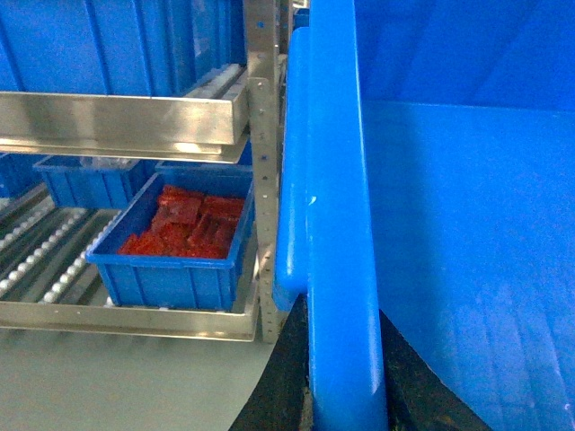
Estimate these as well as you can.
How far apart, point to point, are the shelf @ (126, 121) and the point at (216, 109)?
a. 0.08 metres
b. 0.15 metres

b. 0.15 metres

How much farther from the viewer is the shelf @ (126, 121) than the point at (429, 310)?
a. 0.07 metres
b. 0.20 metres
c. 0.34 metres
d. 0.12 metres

c. 0.34 metres

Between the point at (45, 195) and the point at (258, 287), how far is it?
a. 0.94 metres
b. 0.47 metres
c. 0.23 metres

a. 0.94 metres

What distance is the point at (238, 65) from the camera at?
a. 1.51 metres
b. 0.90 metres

b. 0.90 metres

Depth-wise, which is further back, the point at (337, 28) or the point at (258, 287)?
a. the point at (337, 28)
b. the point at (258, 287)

b. the point at (258, 287)

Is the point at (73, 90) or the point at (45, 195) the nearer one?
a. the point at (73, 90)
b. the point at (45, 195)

a. the point at (73, 90)

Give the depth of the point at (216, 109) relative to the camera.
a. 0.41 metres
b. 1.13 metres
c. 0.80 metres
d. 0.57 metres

d. 0.57 metres

